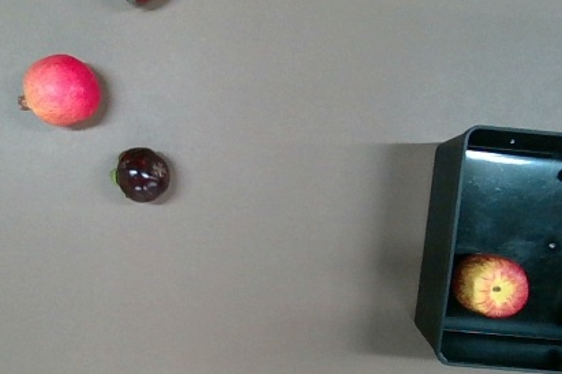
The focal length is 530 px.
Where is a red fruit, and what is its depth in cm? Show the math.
Pixel: (62, 89)
Endpoints: (25, 72), (98, 109)
Size in pixels = √((98 − 25)² + (109 − 72)²) = 82 px
True size ≈ 8.2 cm
Distance = focal length × true size ÷ size in pixels = 530 × 8.2 ÷ 82 = 53.0 cm
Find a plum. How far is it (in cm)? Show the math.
Pixel: (143, 174)
Endpoints: (115, 175), (169, 175)
Size in pixels = 169 − 115 = 54 px
True size ≈ 5.9 cm
Distance = focal length × true size ÷ size in pixels = 530 × 5.9 ÷ 54 = 57.9 cm
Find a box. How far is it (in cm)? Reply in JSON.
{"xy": [434, 273], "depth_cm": 56.3}
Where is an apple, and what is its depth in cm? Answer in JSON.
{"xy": [491, 287], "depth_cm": 56.3}
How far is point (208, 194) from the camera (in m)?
0.621
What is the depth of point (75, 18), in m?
0.603
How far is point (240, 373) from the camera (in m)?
0.647
